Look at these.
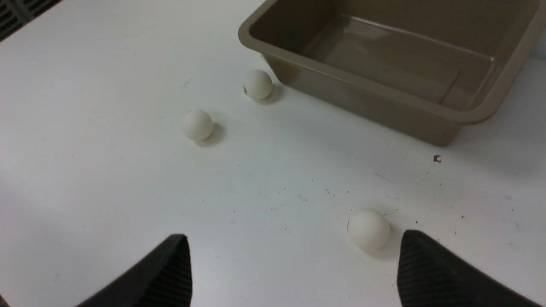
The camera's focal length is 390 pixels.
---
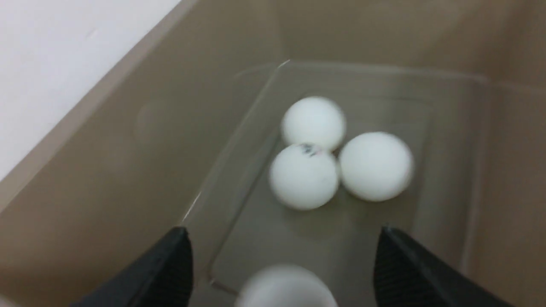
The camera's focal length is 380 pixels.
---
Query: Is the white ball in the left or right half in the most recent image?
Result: right
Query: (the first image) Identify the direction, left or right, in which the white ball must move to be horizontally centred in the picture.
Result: left
